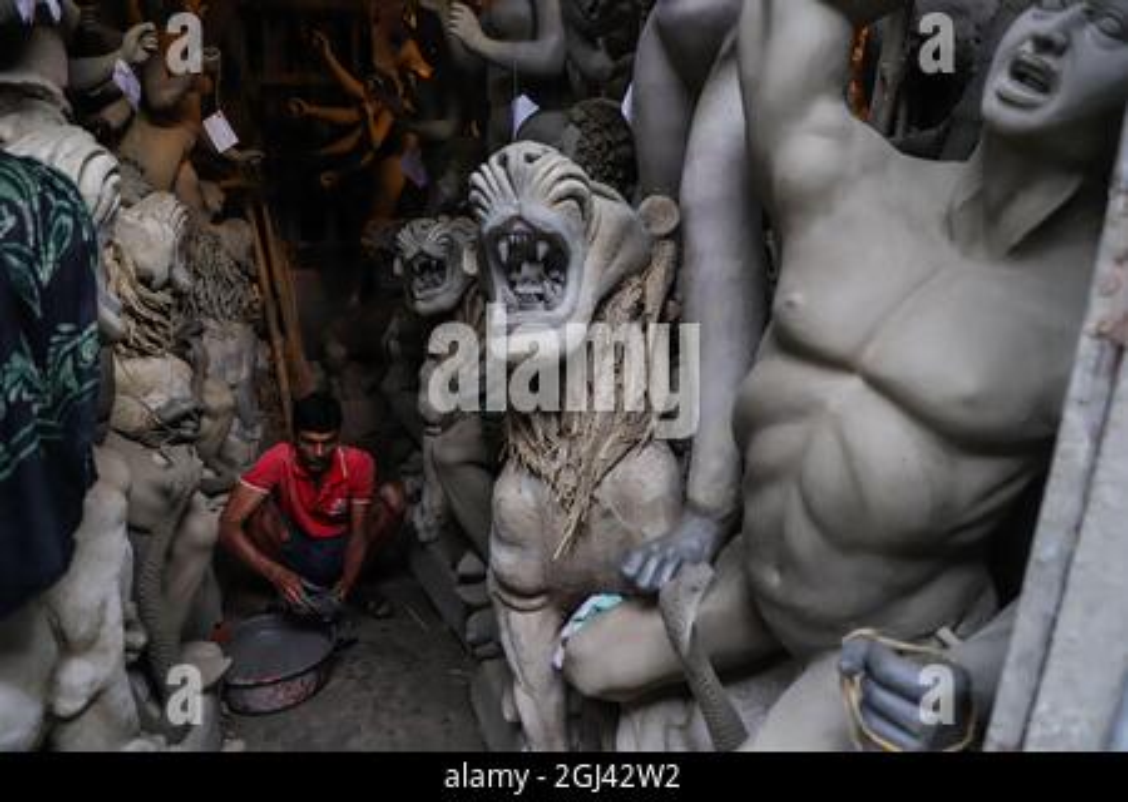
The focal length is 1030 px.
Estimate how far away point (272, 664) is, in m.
2.670
